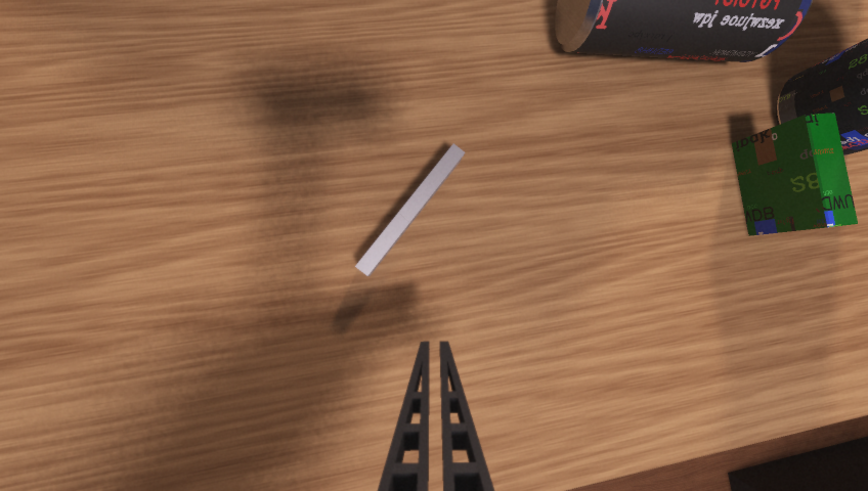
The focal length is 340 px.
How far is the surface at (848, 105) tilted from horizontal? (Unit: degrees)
90
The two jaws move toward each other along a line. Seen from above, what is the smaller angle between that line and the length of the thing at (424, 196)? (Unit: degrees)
52
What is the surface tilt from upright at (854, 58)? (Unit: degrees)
1
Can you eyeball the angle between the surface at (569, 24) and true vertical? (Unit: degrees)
0
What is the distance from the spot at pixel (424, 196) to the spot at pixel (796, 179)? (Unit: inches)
8.7
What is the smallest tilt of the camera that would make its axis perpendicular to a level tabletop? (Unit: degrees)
8
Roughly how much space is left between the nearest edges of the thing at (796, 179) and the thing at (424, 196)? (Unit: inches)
7.6
